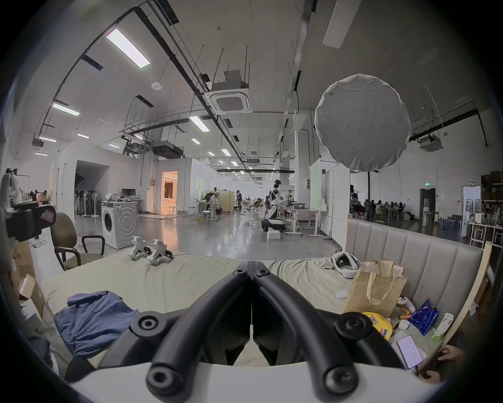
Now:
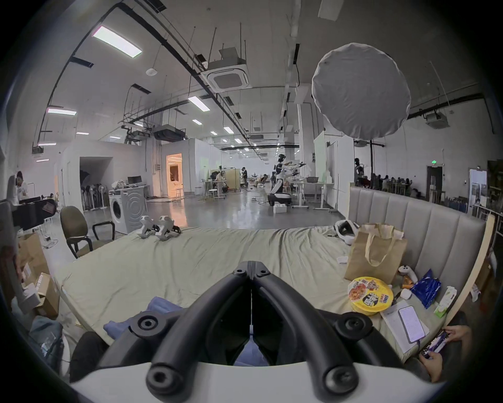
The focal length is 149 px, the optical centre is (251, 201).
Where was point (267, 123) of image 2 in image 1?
[264, 147]
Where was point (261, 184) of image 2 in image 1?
[254, 208]
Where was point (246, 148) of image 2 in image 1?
[241, 171]
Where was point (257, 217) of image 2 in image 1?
[250, 242]
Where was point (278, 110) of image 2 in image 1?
[276, 135]
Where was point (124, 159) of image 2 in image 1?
[121, 170]
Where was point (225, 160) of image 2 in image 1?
[220, 182]
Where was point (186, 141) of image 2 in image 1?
[183, 160]
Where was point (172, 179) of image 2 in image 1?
[166, 196]
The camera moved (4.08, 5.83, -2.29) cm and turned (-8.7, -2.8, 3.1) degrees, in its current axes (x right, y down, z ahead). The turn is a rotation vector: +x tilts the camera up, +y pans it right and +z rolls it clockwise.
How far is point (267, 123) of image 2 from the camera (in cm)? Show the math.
Match in image 1: (264, 147)
Lens distortion: too large to triangulate
Depth ≈ 738.1 cm
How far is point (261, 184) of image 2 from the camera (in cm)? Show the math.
Match in image 1: (254, 208)
Lens distortion: small
Without the rotation = (254, 208) rotated by (8.7, 2.8, -3.1) degrees = (261, 185)
Disparity in y = 185 - 184 = 1 px, too small to triangulate
Depth ≈ 748.6 cm
